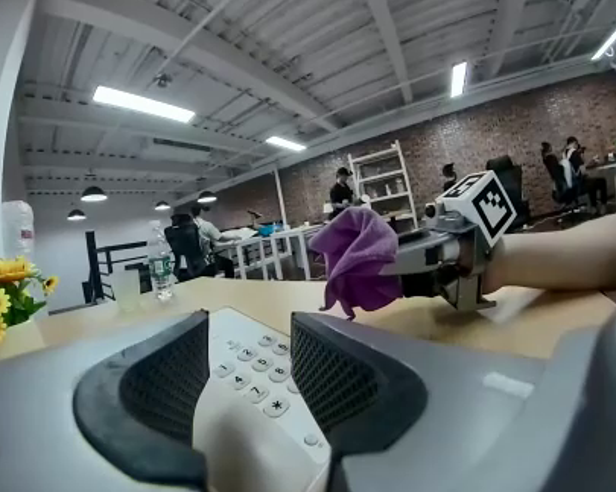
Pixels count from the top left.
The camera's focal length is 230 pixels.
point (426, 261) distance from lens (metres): 0.26
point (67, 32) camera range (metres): 0.76
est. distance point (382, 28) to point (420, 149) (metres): 2.83
